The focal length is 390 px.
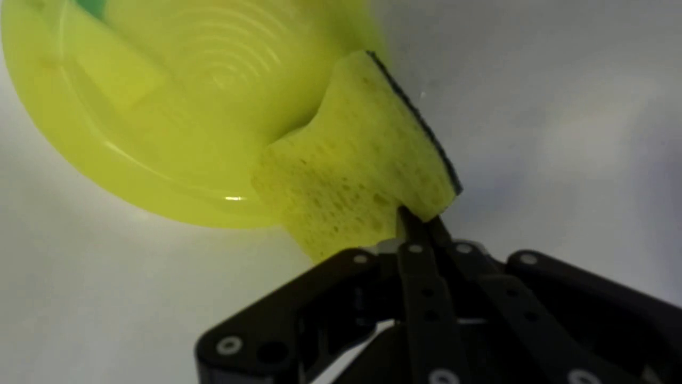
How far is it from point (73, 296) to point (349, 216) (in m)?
0.21

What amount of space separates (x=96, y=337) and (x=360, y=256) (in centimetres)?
24.0

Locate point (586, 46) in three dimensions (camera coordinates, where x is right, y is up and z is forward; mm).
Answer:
(128, 77, 206)

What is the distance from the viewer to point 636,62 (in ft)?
0.69

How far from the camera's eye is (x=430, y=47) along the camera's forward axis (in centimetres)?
20.9

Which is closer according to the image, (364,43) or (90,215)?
(364,43)

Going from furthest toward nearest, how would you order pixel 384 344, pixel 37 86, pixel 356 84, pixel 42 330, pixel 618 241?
pixel 618 241
pixel 42 330
pixel 37 86
pixel 356 84
pixel 384 344

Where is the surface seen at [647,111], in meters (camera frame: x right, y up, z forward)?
(0.180, 0.048, 0.232)

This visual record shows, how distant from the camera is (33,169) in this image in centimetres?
24.1

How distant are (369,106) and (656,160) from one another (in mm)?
225

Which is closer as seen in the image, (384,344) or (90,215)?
(384,344)

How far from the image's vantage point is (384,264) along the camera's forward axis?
0.13m

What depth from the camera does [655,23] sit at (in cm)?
19.7

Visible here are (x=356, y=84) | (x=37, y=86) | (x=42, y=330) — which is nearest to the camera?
(x=356, y=84)

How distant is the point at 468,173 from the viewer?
0.880 ft

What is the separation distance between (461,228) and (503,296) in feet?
0.70

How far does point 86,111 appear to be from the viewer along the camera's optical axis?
212 mm

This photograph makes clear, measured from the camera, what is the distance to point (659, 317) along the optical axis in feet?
0.31

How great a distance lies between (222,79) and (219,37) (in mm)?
22

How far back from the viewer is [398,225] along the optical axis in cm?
15.5

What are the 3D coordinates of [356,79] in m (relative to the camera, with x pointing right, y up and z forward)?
(0.005, 0.041, 0.141)

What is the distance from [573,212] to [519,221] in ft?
0.12

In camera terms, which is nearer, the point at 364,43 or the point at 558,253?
the point at 364,43
